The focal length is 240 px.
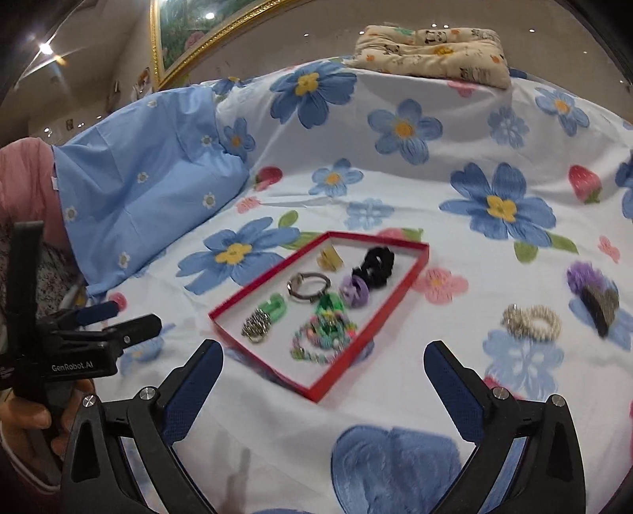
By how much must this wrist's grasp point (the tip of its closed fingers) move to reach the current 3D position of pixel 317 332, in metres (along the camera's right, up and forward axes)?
(-0.005, -0.034, 0.147)

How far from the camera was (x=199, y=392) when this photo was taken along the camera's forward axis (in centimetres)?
8.1

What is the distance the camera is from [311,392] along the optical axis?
0.193 metres

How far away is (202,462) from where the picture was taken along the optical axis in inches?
5.54

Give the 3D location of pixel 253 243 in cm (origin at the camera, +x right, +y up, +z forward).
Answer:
(-15.1, 6.1, 52.3)

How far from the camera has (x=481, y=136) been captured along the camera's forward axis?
42.2 centimetres

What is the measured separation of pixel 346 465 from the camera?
5.33 inches

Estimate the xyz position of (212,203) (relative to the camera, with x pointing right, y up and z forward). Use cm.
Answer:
(-33.5, 20.8, 67.6)

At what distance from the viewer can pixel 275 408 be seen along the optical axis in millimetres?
179

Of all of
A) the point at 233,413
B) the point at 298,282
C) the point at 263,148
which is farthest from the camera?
the point at 263,148

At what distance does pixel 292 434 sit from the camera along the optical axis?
0.522 ft

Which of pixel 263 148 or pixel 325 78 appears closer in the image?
pixel 325 78

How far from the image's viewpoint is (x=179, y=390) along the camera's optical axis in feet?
0.225

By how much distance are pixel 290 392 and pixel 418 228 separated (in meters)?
0.358

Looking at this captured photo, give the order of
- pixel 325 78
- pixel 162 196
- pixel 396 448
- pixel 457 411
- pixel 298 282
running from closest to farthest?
pixel 457 411
pixel 396 448
pixel 298 282
pixel 325 78
pixel 162 196

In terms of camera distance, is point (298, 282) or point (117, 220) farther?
point (117, 220)

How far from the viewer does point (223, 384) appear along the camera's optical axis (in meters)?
0.203

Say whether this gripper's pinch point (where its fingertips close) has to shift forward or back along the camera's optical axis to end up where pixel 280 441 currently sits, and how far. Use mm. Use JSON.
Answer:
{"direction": "forward", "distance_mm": 28}

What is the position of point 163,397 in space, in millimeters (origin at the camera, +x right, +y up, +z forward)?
(-55, -44, 63)

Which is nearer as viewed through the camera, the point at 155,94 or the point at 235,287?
the point at 235,287

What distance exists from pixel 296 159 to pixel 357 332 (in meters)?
0.571

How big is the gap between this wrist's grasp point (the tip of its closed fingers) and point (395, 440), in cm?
9.8

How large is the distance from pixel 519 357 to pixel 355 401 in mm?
185

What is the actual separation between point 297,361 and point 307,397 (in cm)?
6.2

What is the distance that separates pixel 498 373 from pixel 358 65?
0.718 metres

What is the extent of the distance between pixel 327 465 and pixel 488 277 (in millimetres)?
314

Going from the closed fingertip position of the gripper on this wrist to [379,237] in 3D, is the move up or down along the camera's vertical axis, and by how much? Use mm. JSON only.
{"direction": "up", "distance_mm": 95}
